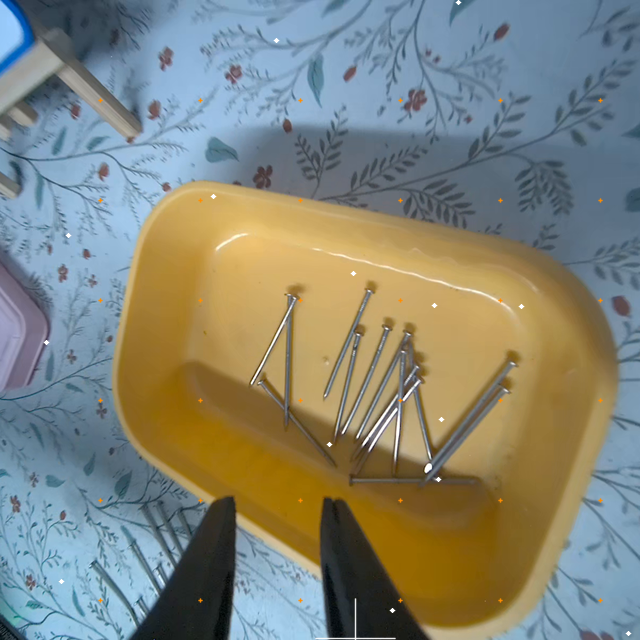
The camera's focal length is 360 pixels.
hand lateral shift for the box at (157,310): 89 mm to the left
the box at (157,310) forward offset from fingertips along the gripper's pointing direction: 161 mm
